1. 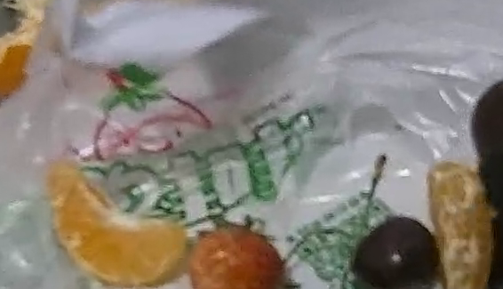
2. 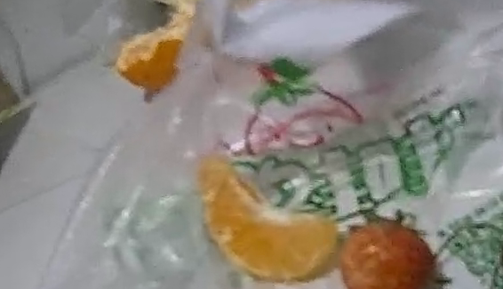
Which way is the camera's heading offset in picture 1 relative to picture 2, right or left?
right
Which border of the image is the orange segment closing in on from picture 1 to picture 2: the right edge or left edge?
right edge
